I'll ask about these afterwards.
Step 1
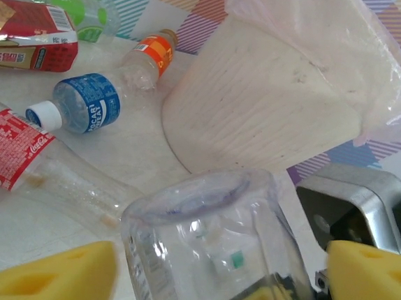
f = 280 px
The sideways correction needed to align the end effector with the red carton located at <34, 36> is 19.8 cm left.
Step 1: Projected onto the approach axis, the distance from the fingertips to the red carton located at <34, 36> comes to 24.7 cm.
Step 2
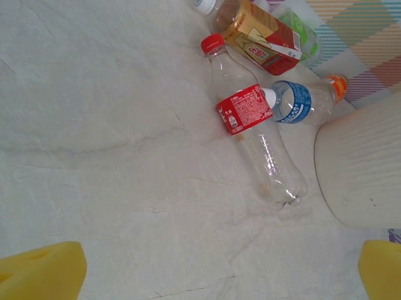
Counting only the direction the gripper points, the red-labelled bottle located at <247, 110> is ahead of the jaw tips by 25.4 cm.
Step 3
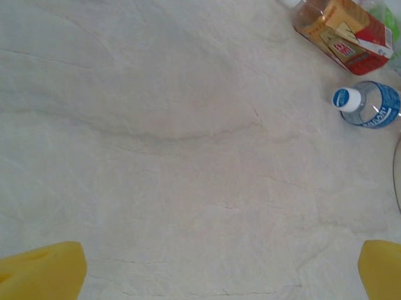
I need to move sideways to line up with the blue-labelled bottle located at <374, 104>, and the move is 20.3 cm right.
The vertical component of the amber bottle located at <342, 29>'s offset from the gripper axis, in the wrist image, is 6.1 cm up.
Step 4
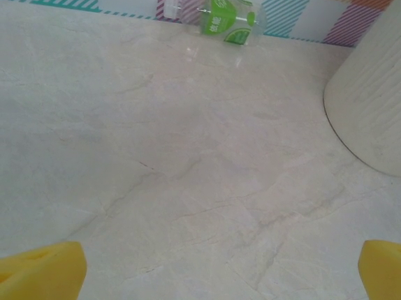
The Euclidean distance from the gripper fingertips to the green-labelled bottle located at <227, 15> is 40.2 cm.
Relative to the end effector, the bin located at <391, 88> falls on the right.
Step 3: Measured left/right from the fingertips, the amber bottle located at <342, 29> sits 16.1 cm right.
